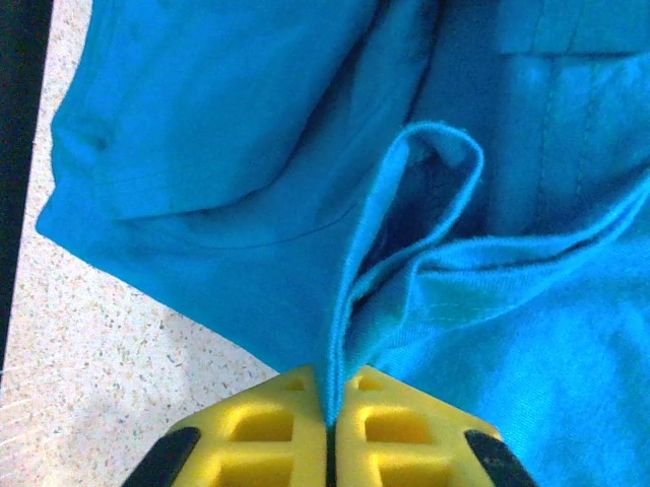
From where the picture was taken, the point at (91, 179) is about 21.6 centimeters away.
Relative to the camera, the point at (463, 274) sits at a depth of 9.8 centimeters.
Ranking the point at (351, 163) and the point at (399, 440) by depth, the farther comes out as the point at (351, 163).
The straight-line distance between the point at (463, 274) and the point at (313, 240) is 7.4 centimeters.
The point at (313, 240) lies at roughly 16.1 centimeters from the camera.
